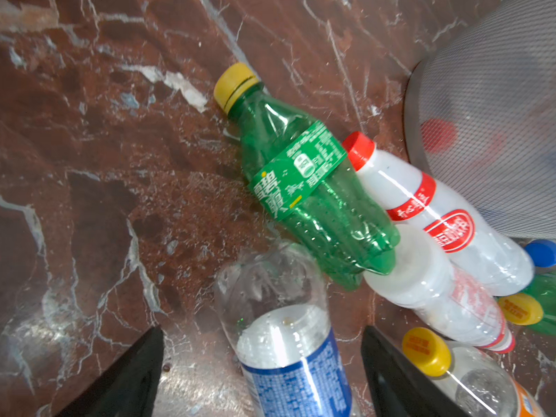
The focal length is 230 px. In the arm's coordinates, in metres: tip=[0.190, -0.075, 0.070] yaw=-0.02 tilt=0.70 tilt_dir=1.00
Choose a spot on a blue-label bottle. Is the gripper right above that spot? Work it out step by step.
Blue-label bottle: at (293, 361)
Going straight down, the gripper lands at: (216, 300)
Error right in the picture ≈ 0.018 m
Error up in the picture ≈ -0.012 m
Picture right, in the arm's axes = (cos(yaw), sin(yaw)) = (cos(-0.02), sin(-0.02)) = (1.000, -0.020)
Picture up, in the arm's axes = (-sin(yaw), cos(yaw)) = (0.020, 1.000)
Move = error right · picture right + error up · picture up = 0.018 · (1.000, -0.020) + (-0.012) · (0.020, 1.000) = (0.018, -0.012) m
New position = tip + move = (0.190, -0.075) + (0.018, -0.012) = (0.208, -0.087) m
Length of the move = √(0.018² + (-0.012)²) = 0.022 m
Lined up (within 0.02 m)? 0.022 ≥ 0.02, so no
